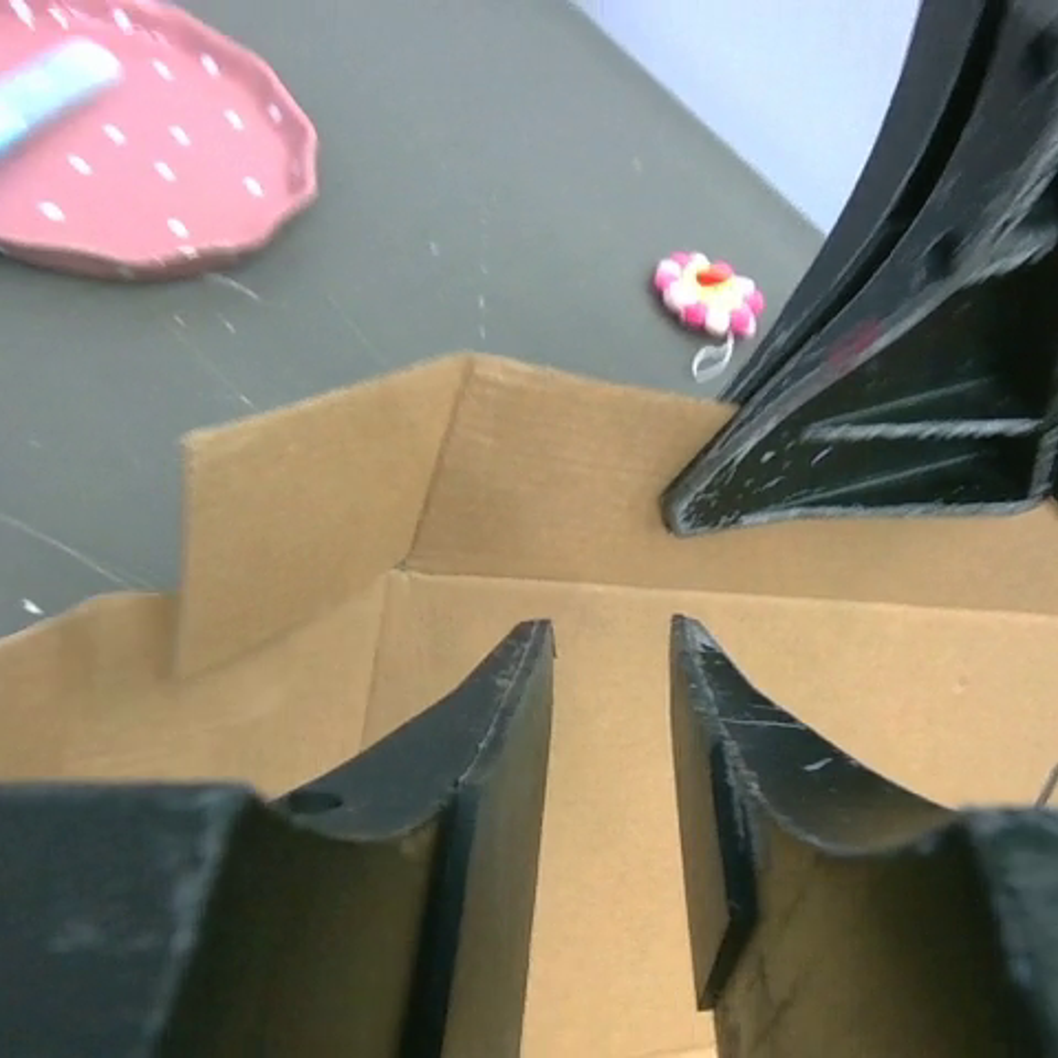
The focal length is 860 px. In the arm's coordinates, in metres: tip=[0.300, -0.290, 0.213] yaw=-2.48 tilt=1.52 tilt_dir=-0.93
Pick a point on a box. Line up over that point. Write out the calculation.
Box: pixel (378, 527)
Where the gripper would land: (385, 904)
Error right in the picture ≈ -0.040 m
Error up in the picture ≈ 0.032 m
Picture right, in the arm's axes = (cos(yaw), sin(yaw)) = (cos(-2.48), sin(-2.48)) = (-0.789, -0.614)
Picture up, in the arm's axes = (-sin(yaw), cos(yaw)) = (0.614, -0.789)
Move = error right * picture right + error up * picture up = -0.040 * (-0.789, -0.614) + 0.032 * (0.614, -0.789) = (0.051, -0.001) m
Target = tip + move = (0.300, -0.290) + (0.051, -0.001) = (0.351, -0.291) m
Length of the move = sqrt(0.051^2 + (-0.001)^2) = 0.051 m
Lined up to begin with (within 0.02 m)? 0.051 >= 0.02, so no
